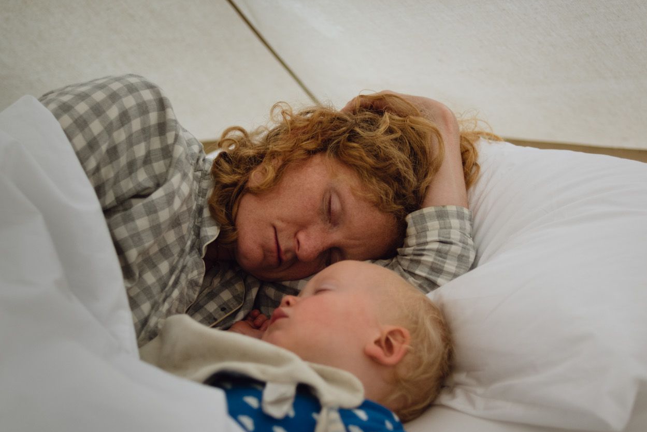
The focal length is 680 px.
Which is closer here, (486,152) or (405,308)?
(405,308)

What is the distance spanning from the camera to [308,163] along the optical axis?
1.13 metres

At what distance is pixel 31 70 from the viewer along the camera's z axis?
184 cm

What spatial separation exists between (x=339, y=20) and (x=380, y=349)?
3.54 ft

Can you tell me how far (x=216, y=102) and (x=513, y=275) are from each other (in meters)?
1.36

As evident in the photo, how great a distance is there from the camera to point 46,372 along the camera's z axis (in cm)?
62

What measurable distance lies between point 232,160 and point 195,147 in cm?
7

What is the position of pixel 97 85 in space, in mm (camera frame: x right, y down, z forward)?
(-339, -196, 1017)

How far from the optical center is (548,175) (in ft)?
3.80

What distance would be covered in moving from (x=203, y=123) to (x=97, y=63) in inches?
14.7

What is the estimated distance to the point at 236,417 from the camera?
73 cm

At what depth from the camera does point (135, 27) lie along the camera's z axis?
1.80 metres

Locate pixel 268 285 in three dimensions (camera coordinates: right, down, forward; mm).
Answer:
(-100, 125, 1229)

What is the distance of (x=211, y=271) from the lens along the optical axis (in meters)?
1.20

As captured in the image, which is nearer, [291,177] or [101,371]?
[101,371]

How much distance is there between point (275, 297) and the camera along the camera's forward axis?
3.99 feet

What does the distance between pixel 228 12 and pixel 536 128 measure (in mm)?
877

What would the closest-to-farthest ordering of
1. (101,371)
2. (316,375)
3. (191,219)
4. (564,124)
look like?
1. (101,371)
2. (316,375)
3. (191,219)
4. (564,124)

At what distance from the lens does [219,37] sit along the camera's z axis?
6.21 ft

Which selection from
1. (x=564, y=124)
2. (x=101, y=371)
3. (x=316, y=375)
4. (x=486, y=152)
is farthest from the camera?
(x=564, y=124)

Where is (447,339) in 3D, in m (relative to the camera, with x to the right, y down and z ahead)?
(0.17, 0.17, 0.94)

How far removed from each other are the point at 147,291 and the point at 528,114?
109 cm

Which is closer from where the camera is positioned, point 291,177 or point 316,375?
point 316,375
